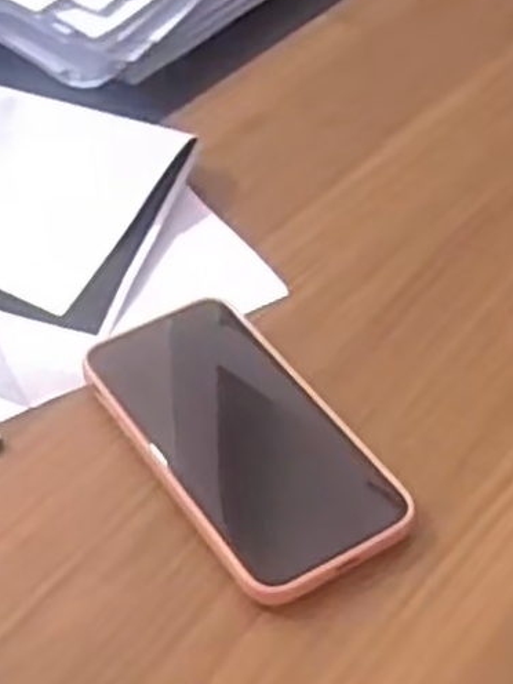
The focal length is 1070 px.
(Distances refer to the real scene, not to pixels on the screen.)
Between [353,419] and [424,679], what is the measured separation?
0.12 meters

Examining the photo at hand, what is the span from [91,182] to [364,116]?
6.93 inches

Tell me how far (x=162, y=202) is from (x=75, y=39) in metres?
0.14

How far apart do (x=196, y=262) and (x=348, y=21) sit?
0.27 meters

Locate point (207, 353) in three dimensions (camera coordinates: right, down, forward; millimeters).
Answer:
(-22, 5, 479)

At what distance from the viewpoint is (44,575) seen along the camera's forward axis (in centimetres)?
41.4

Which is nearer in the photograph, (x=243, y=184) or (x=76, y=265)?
(x=76, y=265)

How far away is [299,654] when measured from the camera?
0.39 meters

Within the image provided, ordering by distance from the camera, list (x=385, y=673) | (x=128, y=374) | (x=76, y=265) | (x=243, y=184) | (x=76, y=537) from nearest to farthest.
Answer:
(x=385, y=673) < (x=76, y=537) < (x=128, y=374) < (x=76, y=265) < (x=243, y=184)

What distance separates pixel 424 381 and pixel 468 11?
346 millimetres

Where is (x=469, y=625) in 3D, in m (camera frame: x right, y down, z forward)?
(0.079, 0.106, 0.398)

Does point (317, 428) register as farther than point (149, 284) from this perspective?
No

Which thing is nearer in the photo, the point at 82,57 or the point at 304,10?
the point at 82,57

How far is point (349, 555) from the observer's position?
41.1 centimetres

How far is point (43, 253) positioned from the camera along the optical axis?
20.68 inches

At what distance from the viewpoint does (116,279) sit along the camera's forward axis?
524 millimetres

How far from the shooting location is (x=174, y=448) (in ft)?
1.47

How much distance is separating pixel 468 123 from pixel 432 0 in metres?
0.15

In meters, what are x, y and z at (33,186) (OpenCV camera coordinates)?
(-0.115, -0.080, 0.554)

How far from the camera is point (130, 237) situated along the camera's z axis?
0.54 meters

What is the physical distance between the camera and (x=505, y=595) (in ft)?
1.33

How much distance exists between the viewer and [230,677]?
38.1 centimetres

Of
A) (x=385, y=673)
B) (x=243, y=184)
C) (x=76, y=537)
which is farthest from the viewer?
(x=243, y=184)
